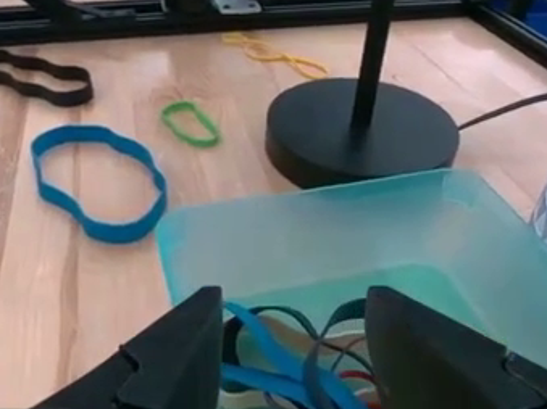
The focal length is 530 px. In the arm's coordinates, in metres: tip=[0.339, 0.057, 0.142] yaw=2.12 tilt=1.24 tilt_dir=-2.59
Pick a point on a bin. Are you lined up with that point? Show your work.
Bin: pixel (297, 392)
Where the gripper would land if it went straight down: below the picture
Gap right in the picture ≈ 0.013 m
Gap up in the picture ≈ 0.061 m
Picture right, in the arm's axes = (cos(yaw), sin(yaw)) = (cos(2.12), sin(2.12)) = (-0.522, 0.853)
Picture up, in the arm's axes = (-sin(yaw), cos(yaw)) = (-0.853, -0.522)
Move = gap right × picture right + gap up × picture up = 0.013 × (-0.522, 0.853) + 0.061 × (-0.853, -0.522) = (-0.059, -0.021) m
New position = tip + move = (0.339, 0.057) + (-0.059, -0.021) = (0.280, 0.036) m
Length of the move = √((-0.059)² + (-0.021)²) = 0.063 m
Lined up (within 0.02 m)? 0.063 ≥ 0.02, so no
